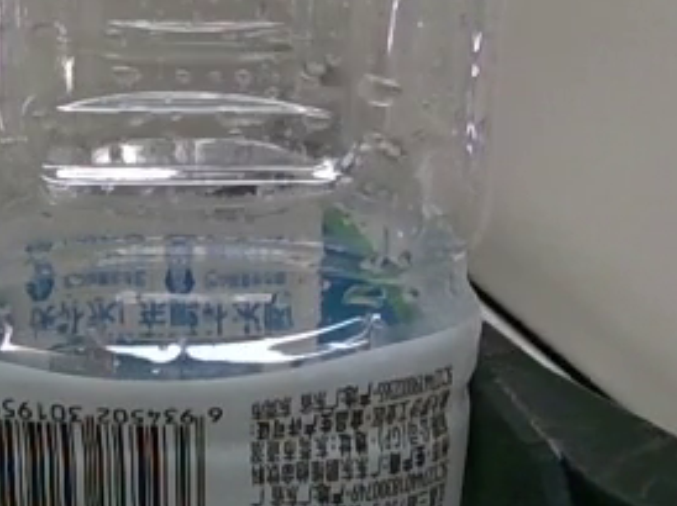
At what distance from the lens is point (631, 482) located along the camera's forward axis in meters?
0.08

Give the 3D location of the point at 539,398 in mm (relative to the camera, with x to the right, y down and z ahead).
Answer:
(20, 15, 102)

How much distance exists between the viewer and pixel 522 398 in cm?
10.1

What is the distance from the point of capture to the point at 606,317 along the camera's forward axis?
0.84 m

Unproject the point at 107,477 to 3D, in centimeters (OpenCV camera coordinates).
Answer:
(-2.3, 2.3, 9.7)

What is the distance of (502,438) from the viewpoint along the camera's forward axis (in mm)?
96

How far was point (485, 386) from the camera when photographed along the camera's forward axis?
0.11 m

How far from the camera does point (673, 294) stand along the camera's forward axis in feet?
2.59

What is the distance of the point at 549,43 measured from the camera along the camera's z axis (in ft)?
2.55

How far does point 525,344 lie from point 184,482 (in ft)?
2.67

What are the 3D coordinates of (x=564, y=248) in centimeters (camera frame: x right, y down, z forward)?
(19.0, -0.5, 85.2)

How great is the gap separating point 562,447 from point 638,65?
0.69 meters

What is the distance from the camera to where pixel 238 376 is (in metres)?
0.10

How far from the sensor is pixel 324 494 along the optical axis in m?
0.10
